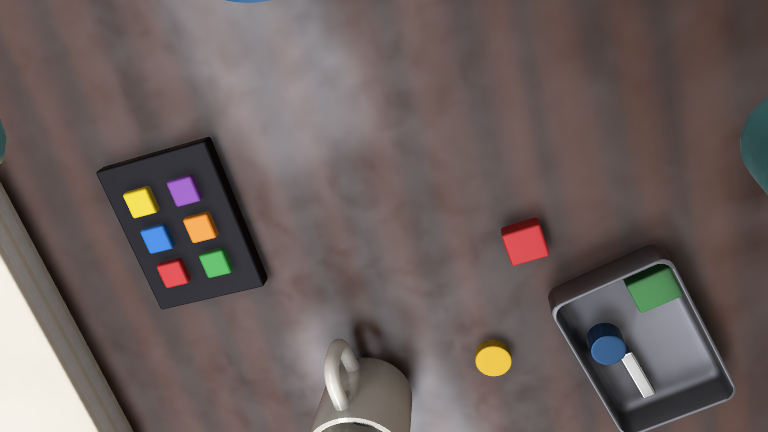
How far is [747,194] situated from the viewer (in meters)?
0.464

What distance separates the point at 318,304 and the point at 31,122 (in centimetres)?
25.4

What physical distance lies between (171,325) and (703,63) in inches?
17.40

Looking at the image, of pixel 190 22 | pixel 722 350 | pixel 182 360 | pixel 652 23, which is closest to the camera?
pixel 652 23

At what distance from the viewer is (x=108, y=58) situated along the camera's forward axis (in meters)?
0.475

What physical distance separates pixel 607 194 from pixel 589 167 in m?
0.024

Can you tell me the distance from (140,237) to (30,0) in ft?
0.594

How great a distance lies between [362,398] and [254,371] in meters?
0.117

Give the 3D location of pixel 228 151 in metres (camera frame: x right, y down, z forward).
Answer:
(-0.113, -0.047, 0.492)

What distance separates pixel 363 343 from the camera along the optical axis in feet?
1.783

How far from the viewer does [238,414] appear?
23.03 inches

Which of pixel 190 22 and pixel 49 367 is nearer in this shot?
pixel 190 22

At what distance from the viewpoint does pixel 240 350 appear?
1.834ft

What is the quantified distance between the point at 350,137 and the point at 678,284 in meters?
0.253

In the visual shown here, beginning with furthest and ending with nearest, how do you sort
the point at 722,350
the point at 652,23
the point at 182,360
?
the point at 182,360
the point at 722,350
the point at 652,23

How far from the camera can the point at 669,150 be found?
1.503 ft

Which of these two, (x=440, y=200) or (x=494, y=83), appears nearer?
(x=494, y=83)

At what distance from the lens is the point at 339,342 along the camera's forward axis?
50.4cm

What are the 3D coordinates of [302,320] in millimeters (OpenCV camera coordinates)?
(-65, 84, 541)

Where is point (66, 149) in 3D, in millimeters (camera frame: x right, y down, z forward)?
(-238, -50, 505)

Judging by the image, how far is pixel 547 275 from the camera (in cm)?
50.3

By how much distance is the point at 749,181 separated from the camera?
0.460 metres
